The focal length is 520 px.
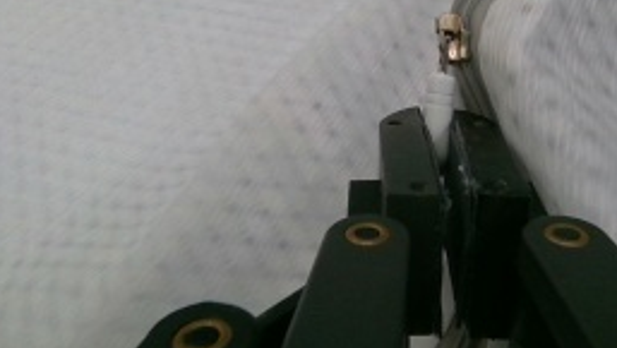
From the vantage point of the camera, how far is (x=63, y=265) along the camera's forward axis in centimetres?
13.2

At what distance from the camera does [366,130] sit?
0.14 metres

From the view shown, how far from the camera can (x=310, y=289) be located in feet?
0.21

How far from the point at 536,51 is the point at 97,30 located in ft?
0.43

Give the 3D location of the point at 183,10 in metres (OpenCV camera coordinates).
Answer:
(-0.038, -0.051, 0.167)

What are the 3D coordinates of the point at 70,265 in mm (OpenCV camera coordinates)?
(-54, 21, 131)

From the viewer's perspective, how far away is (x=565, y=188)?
93mm

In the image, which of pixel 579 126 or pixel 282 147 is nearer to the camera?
pixel 579 126

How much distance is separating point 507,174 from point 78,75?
129mm

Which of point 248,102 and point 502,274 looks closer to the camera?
point 502,274

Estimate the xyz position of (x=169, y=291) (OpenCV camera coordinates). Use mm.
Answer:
(-31, 26, 125)

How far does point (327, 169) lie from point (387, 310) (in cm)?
7.5

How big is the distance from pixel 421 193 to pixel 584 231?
24 millimetres

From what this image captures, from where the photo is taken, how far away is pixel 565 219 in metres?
0.07

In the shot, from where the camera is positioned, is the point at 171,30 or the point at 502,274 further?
the point at 171,30

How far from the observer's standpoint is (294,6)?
0.16 m

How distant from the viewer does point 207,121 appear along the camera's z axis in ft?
0.48

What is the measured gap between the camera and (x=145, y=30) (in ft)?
0.54

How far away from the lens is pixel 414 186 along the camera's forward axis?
0.266 feet

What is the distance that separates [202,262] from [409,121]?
59 millimetres

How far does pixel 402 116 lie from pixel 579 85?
0.04 meters
